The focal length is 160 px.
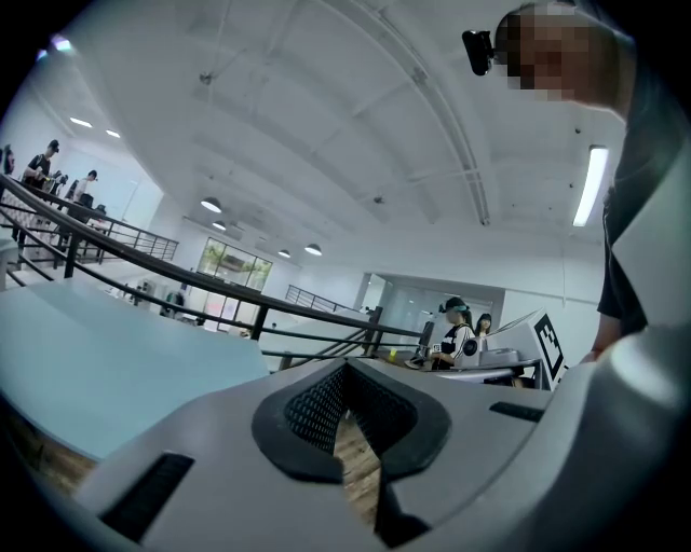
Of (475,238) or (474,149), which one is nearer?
(474,149)

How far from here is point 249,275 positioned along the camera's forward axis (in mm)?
6251

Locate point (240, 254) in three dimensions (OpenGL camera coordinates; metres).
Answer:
(-4.578, 0.933, -6.364)

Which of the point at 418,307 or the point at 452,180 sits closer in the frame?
the point at 452,180

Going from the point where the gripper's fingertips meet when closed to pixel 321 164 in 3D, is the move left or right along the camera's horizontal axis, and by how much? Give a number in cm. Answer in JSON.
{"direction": "left", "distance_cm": 53.8}

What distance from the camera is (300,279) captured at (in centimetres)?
680.9

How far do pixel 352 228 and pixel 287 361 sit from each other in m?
4.528

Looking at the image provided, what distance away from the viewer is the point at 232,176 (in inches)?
154.47

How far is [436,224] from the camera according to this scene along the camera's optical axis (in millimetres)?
3554

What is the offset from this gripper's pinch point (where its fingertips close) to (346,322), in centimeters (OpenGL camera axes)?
(-0.2, -40.7, -145.7)

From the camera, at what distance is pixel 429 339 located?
2.902 m

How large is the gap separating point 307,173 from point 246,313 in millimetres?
6846

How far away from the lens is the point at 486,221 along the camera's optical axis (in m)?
2.503

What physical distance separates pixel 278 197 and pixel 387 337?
5661 mm

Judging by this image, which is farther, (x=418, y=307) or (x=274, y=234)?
(x=274, y=234)

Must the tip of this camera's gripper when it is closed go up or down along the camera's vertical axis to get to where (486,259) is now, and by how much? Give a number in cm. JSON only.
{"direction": "up", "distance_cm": 38.7}

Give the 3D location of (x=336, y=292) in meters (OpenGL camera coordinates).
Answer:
(-0.309, -0.561, -5.508)

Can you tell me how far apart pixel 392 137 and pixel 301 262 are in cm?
633.4

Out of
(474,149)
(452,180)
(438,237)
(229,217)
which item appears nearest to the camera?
(474,149)

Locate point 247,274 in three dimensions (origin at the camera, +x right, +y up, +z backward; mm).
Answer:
(-4090, 81, -6247)

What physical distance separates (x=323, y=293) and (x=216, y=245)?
16.860ft

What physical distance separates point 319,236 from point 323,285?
6.747ft

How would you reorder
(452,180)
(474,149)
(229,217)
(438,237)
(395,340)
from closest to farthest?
(474,149) → (452,180) → (438,237) → (395,340) → (229,217)

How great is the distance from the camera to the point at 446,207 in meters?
3.018

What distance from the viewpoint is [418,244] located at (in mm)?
3816

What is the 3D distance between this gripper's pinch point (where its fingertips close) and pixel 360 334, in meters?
3.978

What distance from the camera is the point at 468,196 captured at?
2.454 m
